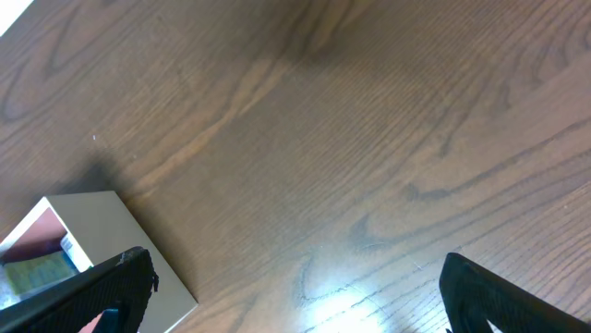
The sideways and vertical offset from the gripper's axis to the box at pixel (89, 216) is 0.23 meters to the left and 0.12 meters down.
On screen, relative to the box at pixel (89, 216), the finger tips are lower.
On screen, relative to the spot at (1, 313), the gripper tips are higher.
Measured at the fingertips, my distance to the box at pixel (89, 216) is 0.33 meters.
